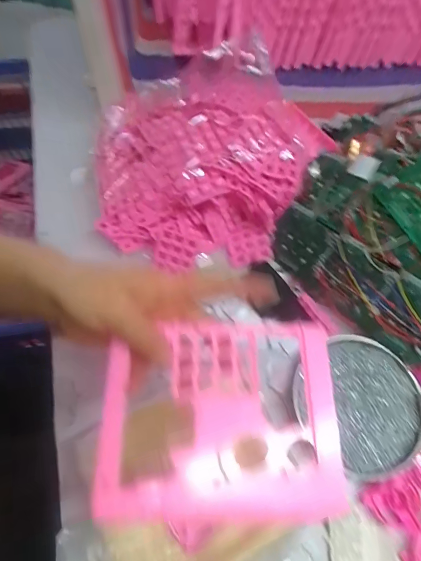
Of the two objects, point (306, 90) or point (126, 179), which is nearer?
point (126, 179)

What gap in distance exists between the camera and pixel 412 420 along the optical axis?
372mm

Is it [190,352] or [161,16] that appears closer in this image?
[190,352]

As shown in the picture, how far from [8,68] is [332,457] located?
1129 mm

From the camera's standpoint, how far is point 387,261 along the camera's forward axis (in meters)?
0.379

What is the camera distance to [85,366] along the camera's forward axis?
395mm

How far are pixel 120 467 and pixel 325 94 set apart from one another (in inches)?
22.98

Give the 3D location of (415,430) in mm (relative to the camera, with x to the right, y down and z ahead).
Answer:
(210, 154, 367)

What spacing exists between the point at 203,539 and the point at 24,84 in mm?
1115

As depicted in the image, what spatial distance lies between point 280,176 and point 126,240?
19.5 centimetres

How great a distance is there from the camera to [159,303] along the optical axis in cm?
26.9

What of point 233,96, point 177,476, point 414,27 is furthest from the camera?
point 414,27

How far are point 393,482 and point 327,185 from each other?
30.9cm

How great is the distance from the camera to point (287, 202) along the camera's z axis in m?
0.424

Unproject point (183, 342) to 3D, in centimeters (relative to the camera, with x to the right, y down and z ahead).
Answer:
(-2.0, 4.7, 26.8)

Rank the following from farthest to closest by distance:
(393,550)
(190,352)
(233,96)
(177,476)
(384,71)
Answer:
(384,71) → (233,96) → (393,550) → (190,352) → (177,476)

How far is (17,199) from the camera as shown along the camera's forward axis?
3.427ft

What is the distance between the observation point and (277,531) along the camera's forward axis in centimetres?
30.7

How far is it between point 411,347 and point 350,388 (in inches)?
3.00

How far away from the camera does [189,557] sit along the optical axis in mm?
305

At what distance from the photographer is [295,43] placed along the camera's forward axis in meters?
0.563

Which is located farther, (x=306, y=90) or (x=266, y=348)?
(x=306, y=90)

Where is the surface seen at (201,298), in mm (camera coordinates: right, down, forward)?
(-7, 14, 278)
